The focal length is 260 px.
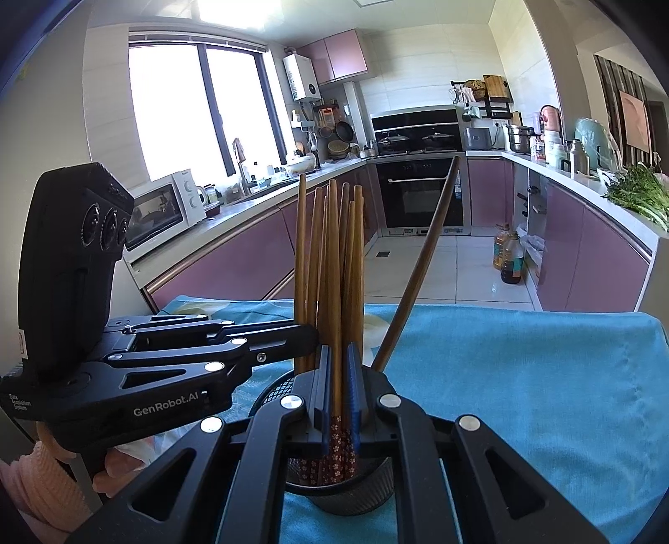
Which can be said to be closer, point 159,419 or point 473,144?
point 159,419

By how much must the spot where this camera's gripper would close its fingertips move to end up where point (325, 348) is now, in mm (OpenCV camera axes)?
(-6, -10, -14)

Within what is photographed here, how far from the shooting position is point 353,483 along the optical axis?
0.298 ft

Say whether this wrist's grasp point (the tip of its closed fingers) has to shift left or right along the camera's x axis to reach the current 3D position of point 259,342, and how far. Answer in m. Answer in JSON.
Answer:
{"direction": "left", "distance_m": 0.039}

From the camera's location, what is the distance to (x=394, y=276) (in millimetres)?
1836

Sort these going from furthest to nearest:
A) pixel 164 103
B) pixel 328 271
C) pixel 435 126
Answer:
pixel 435 126
pixel 164 103
pixel 328 271

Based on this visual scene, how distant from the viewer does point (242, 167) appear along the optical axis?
144.4cm

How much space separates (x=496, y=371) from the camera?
210mm

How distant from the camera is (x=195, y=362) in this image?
92 mm

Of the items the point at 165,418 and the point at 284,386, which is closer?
the point at 165,418

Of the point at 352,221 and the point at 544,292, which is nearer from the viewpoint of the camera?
the point at 352,221

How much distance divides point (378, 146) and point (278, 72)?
1.241 meters

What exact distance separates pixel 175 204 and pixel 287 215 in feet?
1.749

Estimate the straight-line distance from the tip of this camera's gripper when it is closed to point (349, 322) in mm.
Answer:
21

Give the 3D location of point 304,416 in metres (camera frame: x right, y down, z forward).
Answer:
(-0.010, 0.041, 0.075)

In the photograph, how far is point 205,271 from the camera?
2.556 ft

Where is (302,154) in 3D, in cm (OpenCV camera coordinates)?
(-30.4, -120.4, 204.7)

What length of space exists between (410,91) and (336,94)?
80.3 cm

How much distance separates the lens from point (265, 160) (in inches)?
78.69

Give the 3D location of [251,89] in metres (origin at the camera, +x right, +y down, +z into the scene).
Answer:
(-0.751, -1.761, 1.663)

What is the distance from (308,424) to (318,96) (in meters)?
2.817

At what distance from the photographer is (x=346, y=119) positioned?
2376mm

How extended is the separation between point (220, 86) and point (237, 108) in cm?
26.2

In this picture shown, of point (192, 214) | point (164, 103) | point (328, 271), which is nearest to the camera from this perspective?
point (328, 271)

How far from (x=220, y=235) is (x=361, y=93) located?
2438mm

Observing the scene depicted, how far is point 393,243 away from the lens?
231.0cm

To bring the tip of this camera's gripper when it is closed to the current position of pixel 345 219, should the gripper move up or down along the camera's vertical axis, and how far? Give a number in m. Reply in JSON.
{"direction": "up", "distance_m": 0.079}
